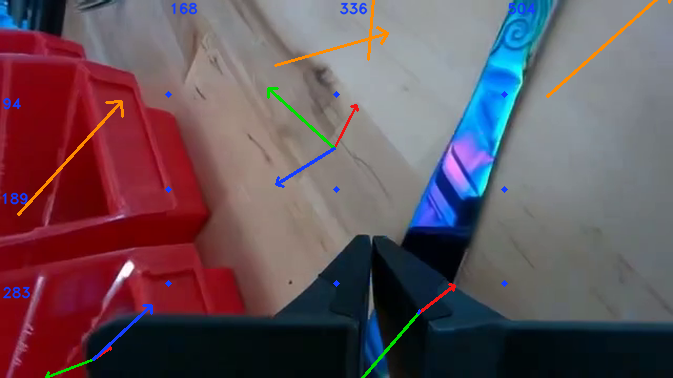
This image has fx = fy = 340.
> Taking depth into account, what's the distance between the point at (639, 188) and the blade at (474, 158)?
Roughly 0.037 m.
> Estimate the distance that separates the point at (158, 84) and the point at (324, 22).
Roughly 0.161 m.
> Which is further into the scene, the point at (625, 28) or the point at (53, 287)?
The point at (53, 287).
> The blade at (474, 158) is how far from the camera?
Roughly 0.096 m.
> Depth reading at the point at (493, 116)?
Roughly 0.093 m.
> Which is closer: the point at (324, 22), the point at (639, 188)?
The point at (639, 188).
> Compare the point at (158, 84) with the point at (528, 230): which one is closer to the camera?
The point at (528, 230).
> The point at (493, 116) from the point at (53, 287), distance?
Roughly 0.164 m.
